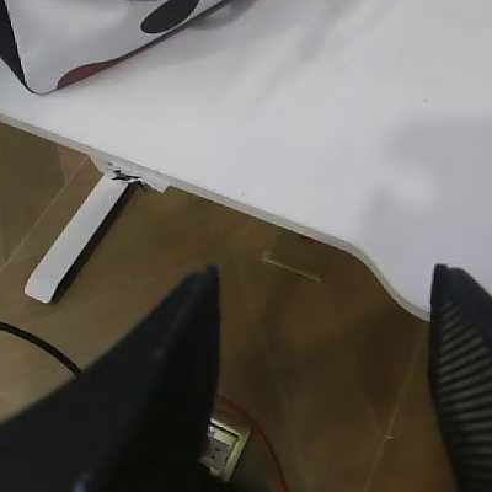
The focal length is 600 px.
I need to move sideways to line up with the lunch bag at (55, 33), and the move is 18.4 centimetres to the left.
